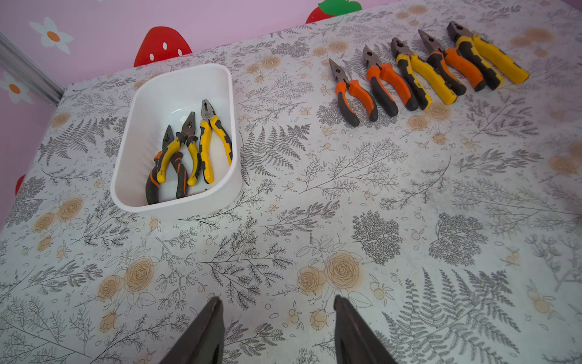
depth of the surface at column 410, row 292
0.210 metres

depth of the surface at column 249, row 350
0.208 metres

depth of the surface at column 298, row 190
0.277 metres

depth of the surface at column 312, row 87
0.364 metres

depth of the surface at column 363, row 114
0.321 metres

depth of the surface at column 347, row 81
0.339 metres

